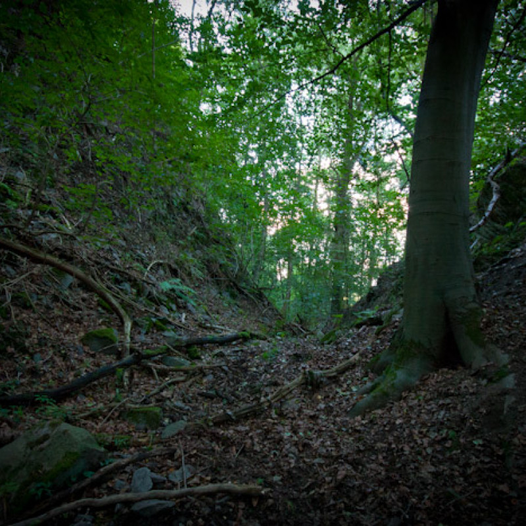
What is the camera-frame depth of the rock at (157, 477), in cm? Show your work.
Edges: (150, 475), (167, 479)
Actual size across the view ≈ 14.3 cm
Apparent size = √((167 - 150)² + (479 - 475)²) = 17 px
Focal length ≈ 300 px
Distance = focal length × actual size / apparent size = 300 × 14.3 / 17 = 252.4 cm
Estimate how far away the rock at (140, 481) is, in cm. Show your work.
Edges: (142, 467), (142, 492)
Actual size across the view ≈ 20.4 cm
Apparent size = 492 - 467 = 25 px
Distance = focal length × actual size / apparent size = 300 × 20.4 / 25 = 244.8 cm
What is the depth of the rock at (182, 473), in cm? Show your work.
Edges: (169, 480), (192, 467)
Actual size across the view ≈ 22.7 cm
Apparent size = √((192 - 169)² + (480 - 467)²) = 26 px
Distance = focal length × actual size / apparent size = 300 × 22.7 / 26 = 261.9 cm
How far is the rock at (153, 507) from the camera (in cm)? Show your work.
Edges: (131, 509), (174, 504)
Actual size across the view ≈ 32.0 cm
Apparent size = √((174 - 131)² + (509 - 504)²) = 43 px
Distance = focal length × actual size / apparent size = 300 × 32.0 / 43 = 223.3 cm
